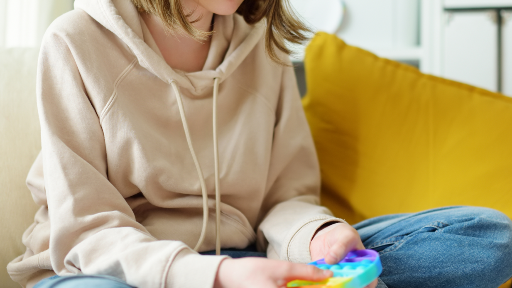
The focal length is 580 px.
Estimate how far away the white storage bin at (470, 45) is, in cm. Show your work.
Edges: (470, 11), (470, 84)
Actual span ≈ 17.0 cm
Span in pixels = 84 - 11 = 73 px
Distance from the camera = focal length * actual span / span in pixels = 580 * 17.0 / 73 = 135.1 cm
